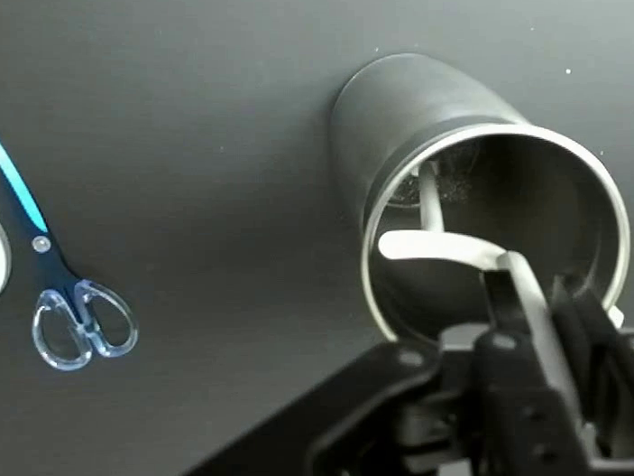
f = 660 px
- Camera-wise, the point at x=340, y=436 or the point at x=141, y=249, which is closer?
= point at x=340, y=436
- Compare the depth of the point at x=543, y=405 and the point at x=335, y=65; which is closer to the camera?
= point at x=543, y=405
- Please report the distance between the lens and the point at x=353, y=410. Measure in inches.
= 4
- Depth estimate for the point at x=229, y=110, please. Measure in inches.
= 16
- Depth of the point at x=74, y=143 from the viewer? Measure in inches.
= 17
